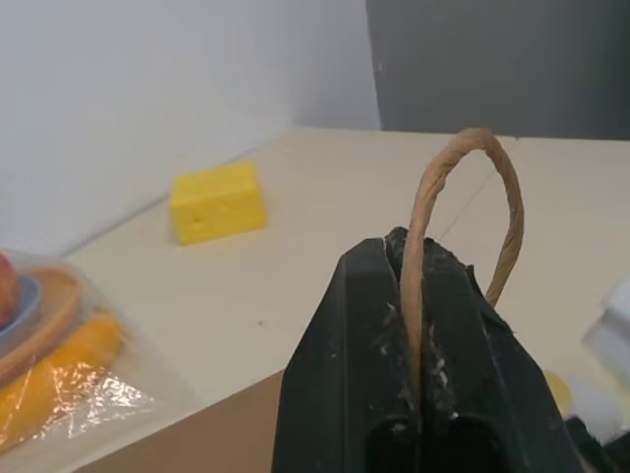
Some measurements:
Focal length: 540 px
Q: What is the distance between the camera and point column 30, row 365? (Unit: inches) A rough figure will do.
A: Approximately 15 inches.
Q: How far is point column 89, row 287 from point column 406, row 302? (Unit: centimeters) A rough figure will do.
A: About 50 centimeters, straight-line.
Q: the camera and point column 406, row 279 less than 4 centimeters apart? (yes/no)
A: No.
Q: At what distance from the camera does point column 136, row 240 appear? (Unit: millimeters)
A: Roughly 641 millimeters.
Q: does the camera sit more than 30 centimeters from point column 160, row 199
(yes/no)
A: Yes.
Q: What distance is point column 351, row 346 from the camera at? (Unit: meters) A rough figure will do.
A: I'd estimate 0.06 meters.
